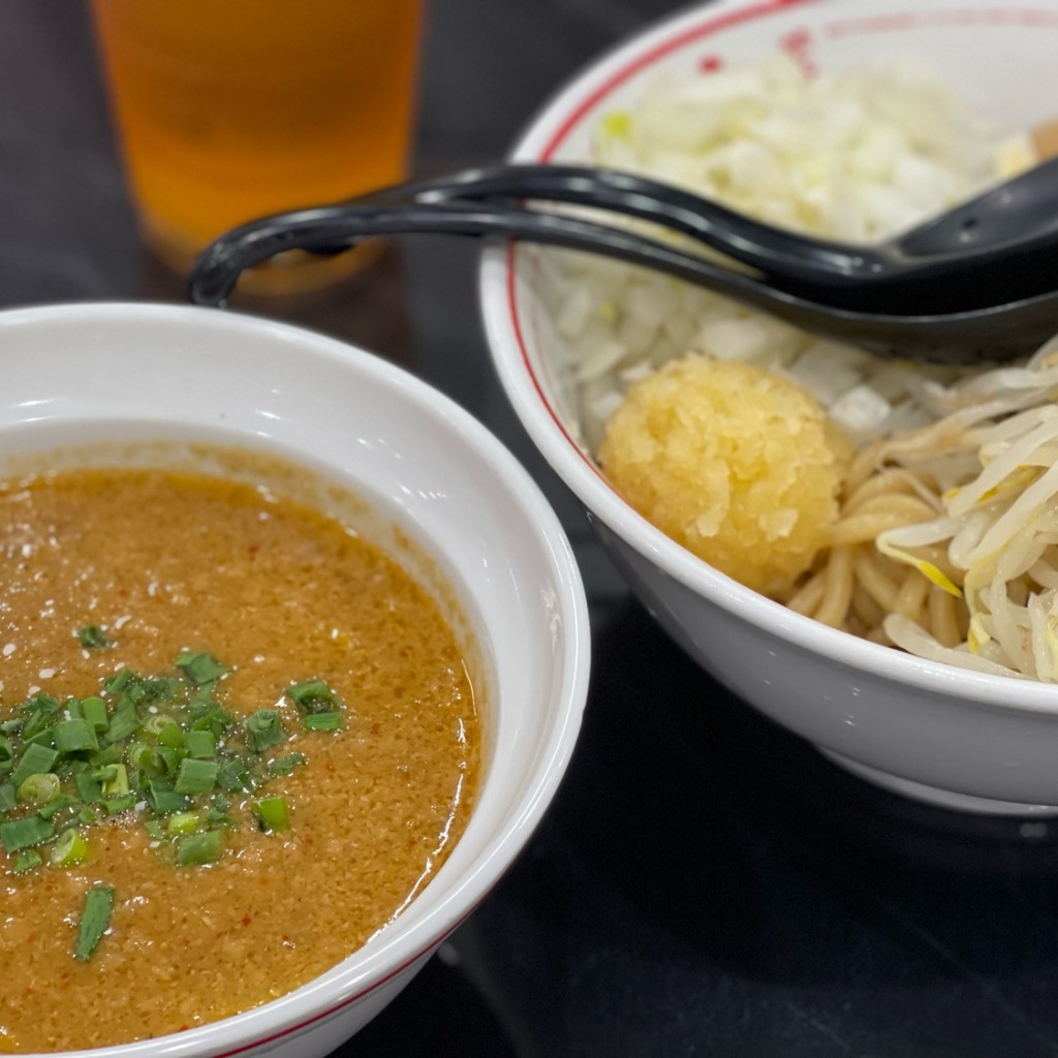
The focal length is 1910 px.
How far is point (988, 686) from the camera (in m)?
0.275
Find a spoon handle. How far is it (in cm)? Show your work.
Location: (455, 221)
Edges: (218, 238), (798, 302)
Size in the image = √((798 − 218)² + (302 − 238)²) = 584 px
True size ≈ 10.4 cm
Depth = focal length × true size ÷ size in the image = 1910 × 10.4 ÷ 584 = 34.0 cm
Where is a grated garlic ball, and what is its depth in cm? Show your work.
Location: (730, 467)
Edges: (628, 391), (826, 536)
Size in the image = √((826 − 628)² + (536 − 391)²) = 245 px
True size ≈ 4.1 cm
Depth = focal length × true size ÷ size in the image = 1910 × 4.1 ÷ 245 = 32.0 cm
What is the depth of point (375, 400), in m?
0.318
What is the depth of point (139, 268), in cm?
44.1
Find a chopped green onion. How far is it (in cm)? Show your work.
Location: (93, 921)
Edges: (81, 960), (104, 885)
Size in the image = √((104 − 81)² + (960 − 885)²) = 78 px
True size ≈ 1.1 cm
Depth = focal length × true size ÷ size in the image = 1910 × 1.1 ÷ 78 = 26.9 cm
